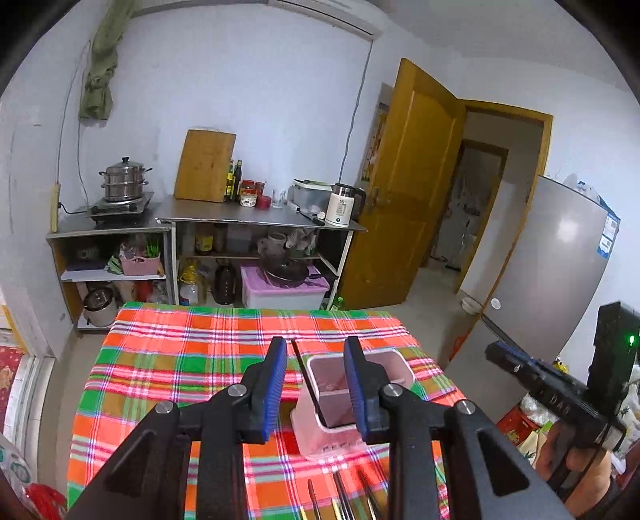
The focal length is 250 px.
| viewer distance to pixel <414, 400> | 0.07 metres |
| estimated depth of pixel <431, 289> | 2.76 metres |
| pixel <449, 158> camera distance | 1.62 metres |
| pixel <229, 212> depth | 1.22 metres |
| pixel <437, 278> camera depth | 3.17 metres |
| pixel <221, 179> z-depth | 1.32 metres |
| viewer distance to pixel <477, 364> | 1.03 metres |
